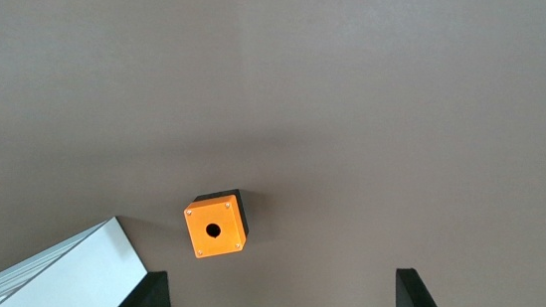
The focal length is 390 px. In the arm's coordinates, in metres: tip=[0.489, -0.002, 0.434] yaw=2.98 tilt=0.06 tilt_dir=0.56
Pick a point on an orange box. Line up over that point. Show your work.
Orange box: pixel (214, 217)
Going straight down, the gripper lands at: (312, 130)
Offset right in the picture ≈ -0.141 m
Offset up in the picture ≈ -0.117 m
Picture right, in the arm's axes = (cos(yaw), sin(yaw)) = (cos(2.98), sin(2.98)) = (-0.987, 0.161)
Picture up, in the arm's axes = (-sin(yaw), cos(yaw)) = (-0.161, -0.987)
Move = offset right × picture right + offset up × picture up = -0.141 × (-0.987, 0.161) + (-0.117) × (-0.161, -0.987) = (0.158, 0.093) m
Goal = tip + move = (0.489, -0.002) + (0.158, 0.093) = (0.647, 0.091) m
Length of the move = √(0.158² + 0.093²) = 0.183 m
Already lined up (within 0.02 m)? 0.183 ≥ 0.02, so no
